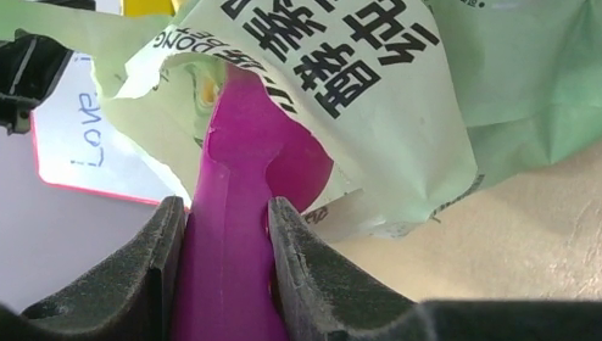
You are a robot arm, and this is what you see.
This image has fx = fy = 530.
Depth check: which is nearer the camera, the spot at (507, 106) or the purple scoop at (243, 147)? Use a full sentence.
Comparing the spot at (507, 106) and the purple scoop at (243, 147), the smaller distance from the camera belongs to the purple scoop at (243, 147).

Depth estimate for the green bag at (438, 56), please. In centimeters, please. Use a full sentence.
The camera sees the green bag at (438, 56) at a depth of 19.4 centimeters.

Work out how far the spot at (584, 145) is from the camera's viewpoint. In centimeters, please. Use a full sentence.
The distance between the lens and the spot at (584, 145) is 26.0 centimeters.

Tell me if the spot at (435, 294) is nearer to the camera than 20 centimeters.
no

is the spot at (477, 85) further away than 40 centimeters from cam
no

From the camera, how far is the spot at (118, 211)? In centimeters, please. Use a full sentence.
In camera coordinates, the spot at (118, 211) has a depth of 92.7 centimeters.

